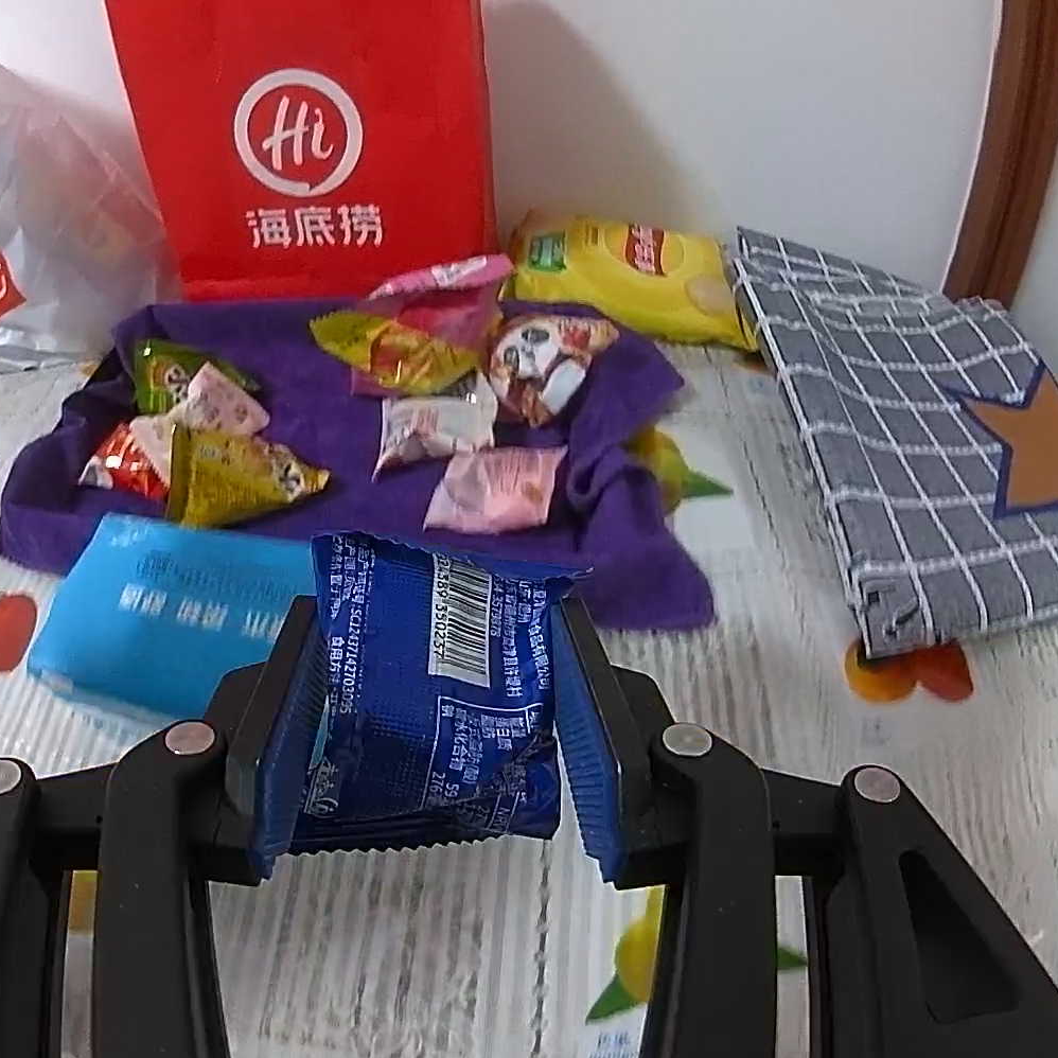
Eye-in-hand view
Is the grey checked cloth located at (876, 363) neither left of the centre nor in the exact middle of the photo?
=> yes
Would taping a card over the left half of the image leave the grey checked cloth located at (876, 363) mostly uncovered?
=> yes
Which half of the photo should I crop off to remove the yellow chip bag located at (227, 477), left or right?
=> left
